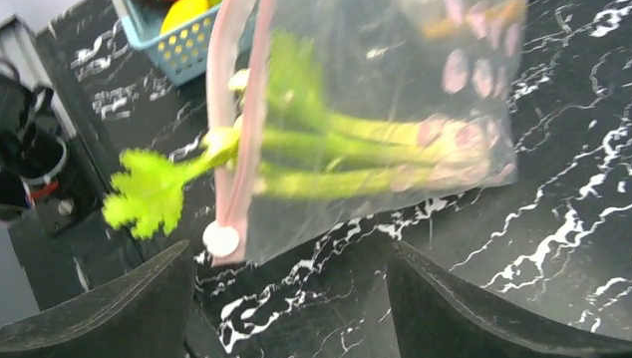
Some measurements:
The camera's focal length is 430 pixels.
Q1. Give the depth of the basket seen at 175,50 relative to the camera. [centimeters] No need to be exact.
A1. ~50 centimeters

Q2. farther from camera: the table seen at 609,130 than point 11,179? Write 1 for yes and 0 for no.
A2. 0

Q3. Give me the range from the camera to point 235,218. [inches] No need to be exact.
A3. ~8 inches

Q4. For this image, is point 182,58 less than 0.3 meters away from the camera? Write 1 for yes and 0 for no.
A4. 0

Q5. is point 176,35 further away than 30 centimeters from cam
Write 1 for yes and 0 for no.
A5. 1

